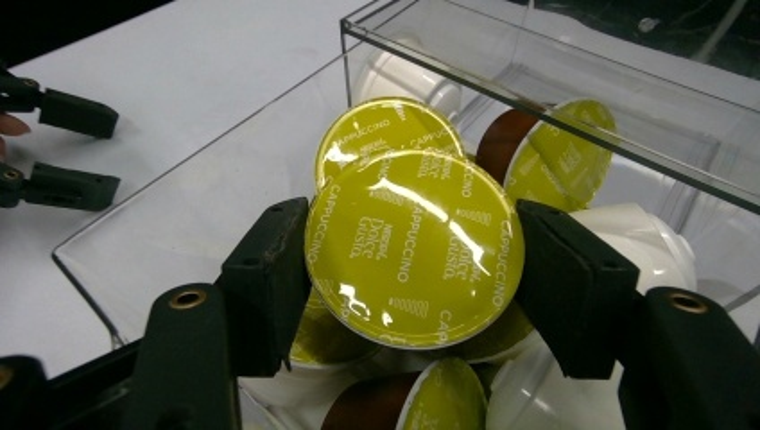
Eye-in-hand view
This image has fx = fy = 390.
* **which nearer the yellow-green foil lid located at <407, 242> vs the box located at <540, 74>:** yellow-green foil lid
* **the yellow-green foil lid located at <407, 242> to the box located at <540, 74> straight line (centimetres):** 11.0
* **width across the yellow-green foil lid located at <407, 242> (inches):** 1.8
